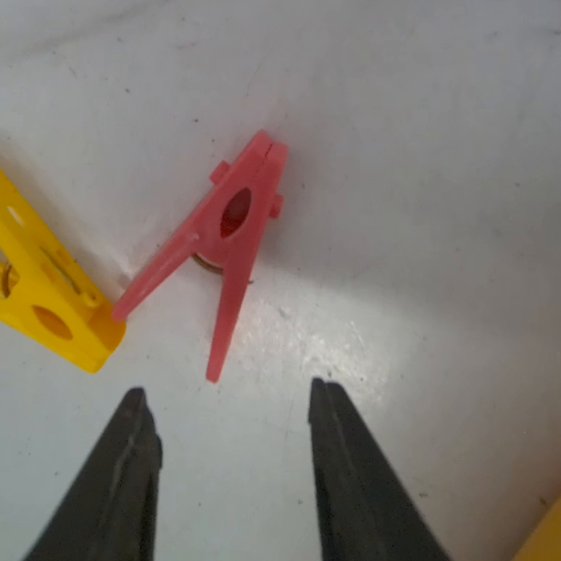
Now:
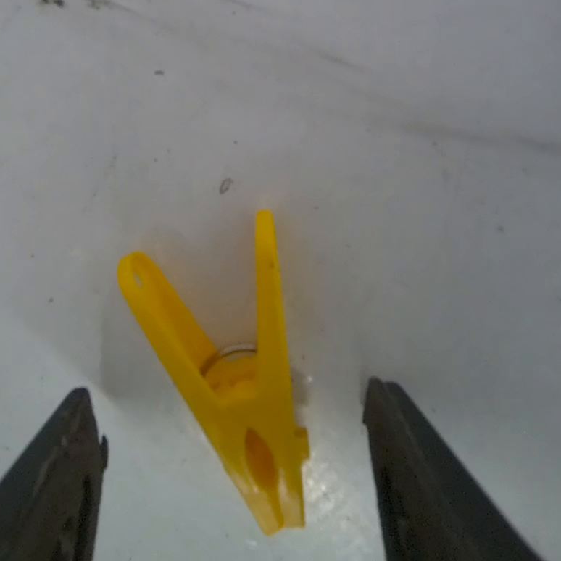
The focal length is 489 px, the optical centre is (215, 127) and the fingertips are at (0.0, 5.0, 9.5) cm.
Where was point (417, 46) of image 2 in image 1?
out of view
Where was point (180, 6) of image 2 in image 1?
out of view
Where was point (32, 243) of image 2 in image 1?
out of view
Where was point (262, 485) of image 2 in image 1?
[65, 337]
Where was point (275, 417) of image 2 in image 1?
[40, 288]
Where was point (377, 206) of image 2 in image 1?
[44, 116]
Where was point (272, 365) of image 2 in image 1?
[14, 259]
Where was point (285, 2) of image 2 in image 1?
out of view
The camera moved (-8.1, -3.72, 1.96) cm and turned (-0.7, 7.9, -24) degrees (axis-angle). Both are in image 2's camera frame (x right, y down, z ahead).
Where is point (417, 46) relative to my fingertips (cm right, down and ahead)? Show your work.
In image 1: out of view, so can't triangulate
Depth by eye ≈ 8.5 cm
Right of the camera = (x − centre x) × depth / focal length = (417 − 215) × 8.5 / 489 = 3.5 cm
Down from the camera = (y − centre y) × depth / focal length = (46 − 127) × 8.5 / 489 = -1.4 cm
Offset = (right, down, depth) − fingertips = (3.5, -1.4, 8.5) − (0.0, 5.0, 9.5) = (3.5, -6.4, -1.0) cm
Between the fingers? no
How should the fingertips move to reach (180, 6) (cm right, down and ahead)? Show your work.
In image 1: out of view, so can't triangulate
Depth by eye ≈ 8.8 cm
Right of the camera = (x − centre x) × depth / focal length = (180 − 215) × 8.8 / 489 = -0.6 cm
Down from the camera = (y − centre y) × depth / focal length = (6 − 127) × 8.8 / 489 = -2.2 cm
Offset = (right, down, depth) − fingertips = (-0.6, -2.2, 8.8) − (0.0, 5.0, 9.5) = (-0.6, -7.2, -0.7) cm
Between the fingers? no
